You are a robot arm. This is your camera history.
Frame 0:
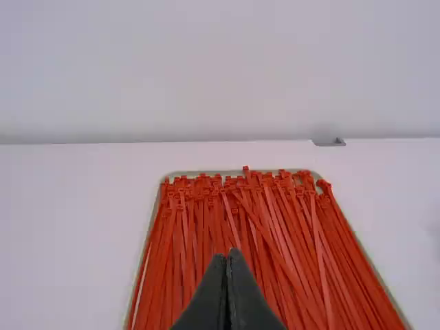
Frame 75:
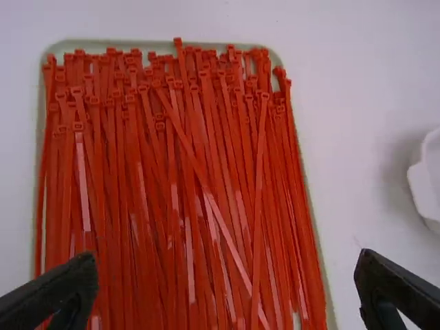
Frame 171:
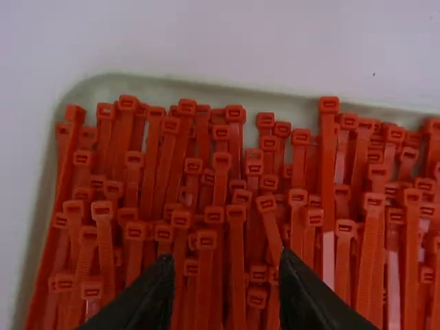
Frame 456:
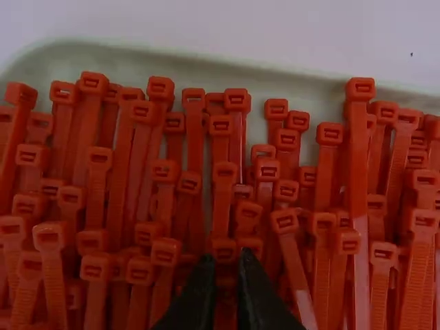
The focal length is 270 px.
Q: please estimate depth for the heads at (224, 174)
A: roughly 10.1 cm
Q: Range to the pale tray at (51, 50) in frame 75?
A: roughly 27.3 cm
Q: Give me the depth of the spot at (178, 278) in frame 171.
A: roughly 12.5 cm
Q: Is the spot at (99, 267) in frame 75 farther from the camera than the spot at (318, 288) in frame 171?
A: yep
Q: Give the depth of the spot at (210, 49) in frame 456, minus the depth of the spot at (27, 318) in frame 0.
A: -13.5 cm
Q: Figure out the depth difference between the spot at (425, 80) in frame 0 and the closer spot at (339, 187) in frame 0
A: roughly 11.3 cm
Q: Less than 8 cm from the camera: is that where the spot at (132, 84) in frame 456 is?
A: nope
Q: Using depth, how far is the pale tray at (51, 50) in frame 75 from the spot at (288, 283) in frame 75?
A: roughly 33.4 cm
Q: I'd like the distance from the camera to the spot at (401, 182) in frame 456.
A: roughly 10.6 cm
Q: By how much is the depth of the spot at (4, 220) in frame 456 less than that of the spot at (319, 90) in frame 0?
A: 45.8 cm
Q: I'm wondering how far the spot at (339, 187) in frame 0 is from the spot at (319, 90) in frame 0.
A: roughly 22.0 cm
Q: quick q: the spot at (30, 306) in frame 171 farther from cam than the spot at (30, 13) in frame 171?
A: nope
